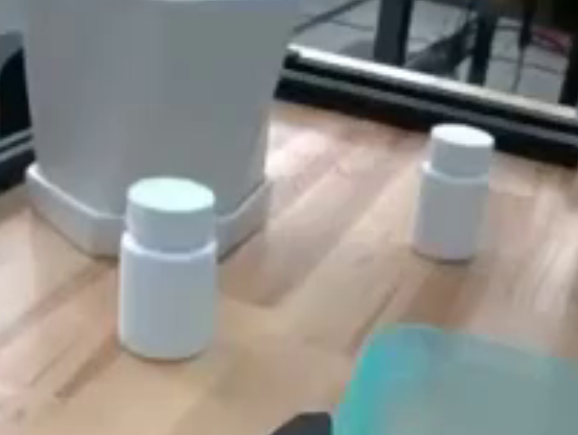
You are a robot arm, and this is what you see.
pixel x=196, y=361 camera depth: 421 millimetres
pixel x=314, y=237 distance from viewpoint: 554 millimetres
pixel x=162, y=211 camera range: 392 millimetres
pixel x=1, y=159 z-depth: 569 millimetres
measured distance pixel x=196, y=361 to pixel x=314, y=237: 154 millimetres
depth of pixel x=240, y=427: 380 millimetres
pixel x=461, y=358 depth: 321 millimetres
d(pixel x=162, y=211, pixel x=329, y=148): 326 millimetres
